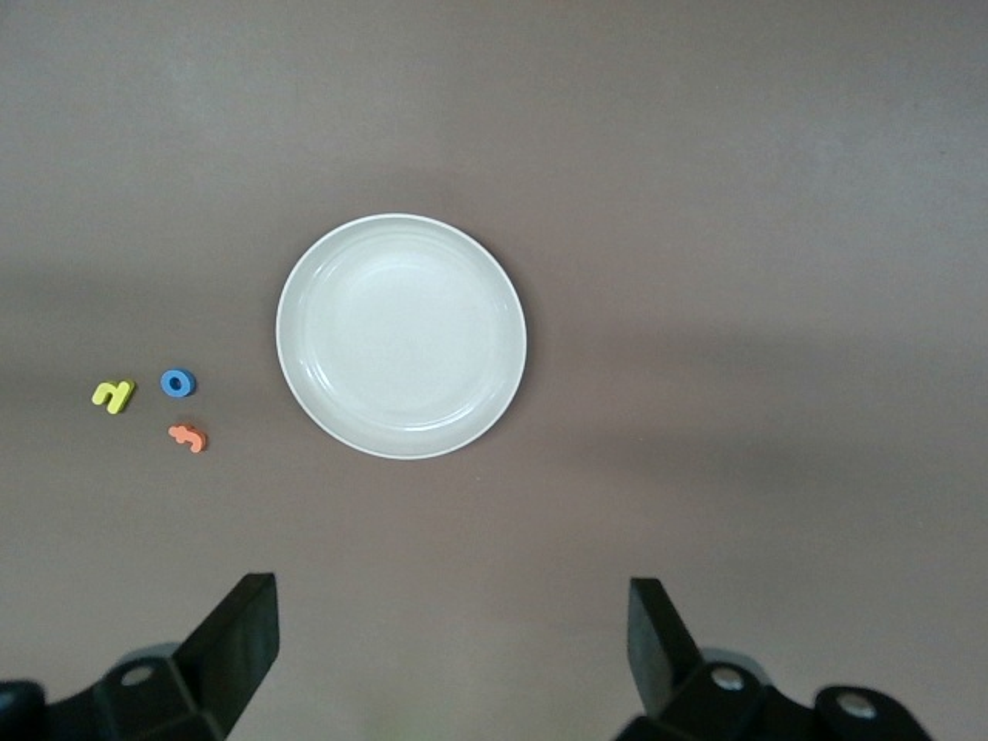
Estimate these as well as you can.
[request] Let's figure out how wide the beige plate is. Measure in m.
[reply] 0.200 meters.
[request] From where this photo was taken, how far away is the beige plate? Measure in m.
[reply] 0.488 meters.
